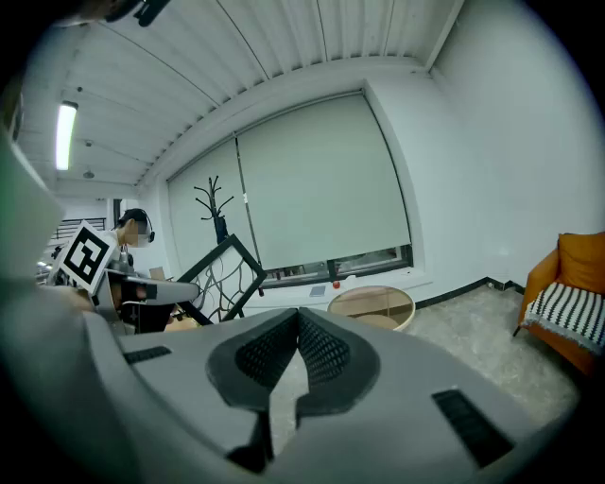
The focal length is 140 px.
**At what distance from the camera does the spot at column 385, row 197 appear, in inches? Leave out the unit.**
50.9

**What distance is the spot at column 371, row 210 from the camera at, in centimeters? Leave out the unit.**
133.8

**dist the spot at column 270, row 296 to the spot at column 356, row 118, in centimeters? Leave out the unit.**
223.8

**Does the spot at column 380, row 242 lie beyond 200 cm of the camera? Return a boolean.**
false

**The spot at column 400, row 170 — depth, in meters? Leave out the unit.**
1.170

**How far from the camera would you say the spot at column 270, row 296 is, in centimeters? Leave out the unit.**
156.7

